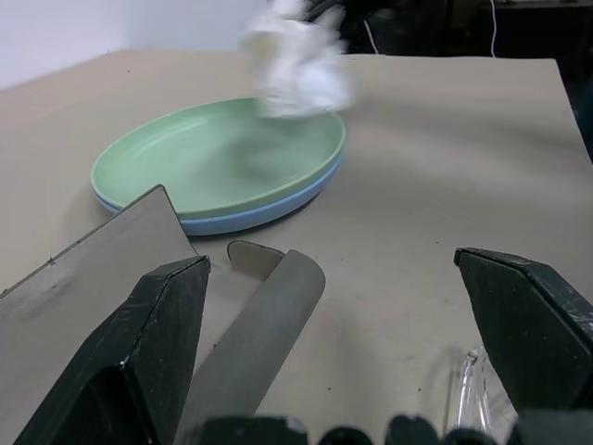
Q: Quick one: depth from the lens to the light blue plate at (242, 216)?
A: 8.8 in or so.
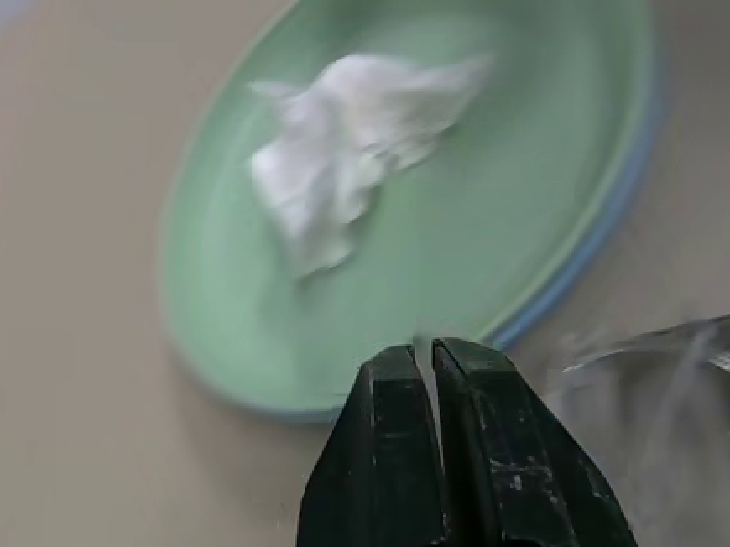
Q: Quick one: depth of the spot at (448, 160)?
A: 9.0 in or so.
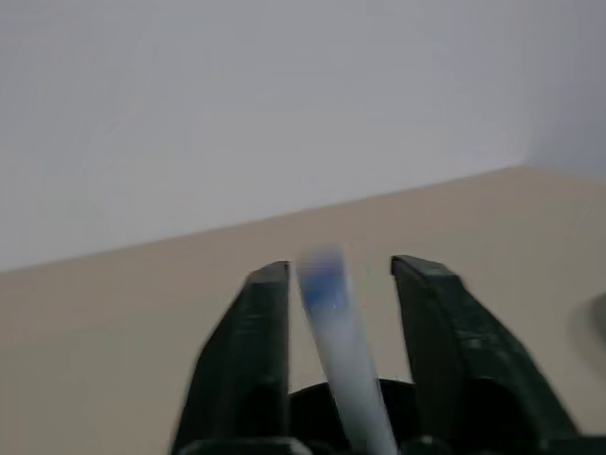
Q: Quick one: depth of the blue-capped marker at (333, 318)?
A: 4.3 in or so.
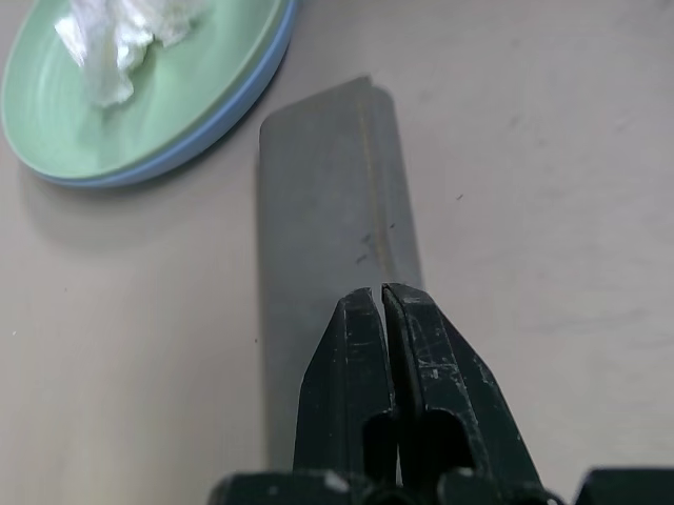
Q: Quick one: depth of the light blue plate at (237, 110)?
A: 7.6 in or so.
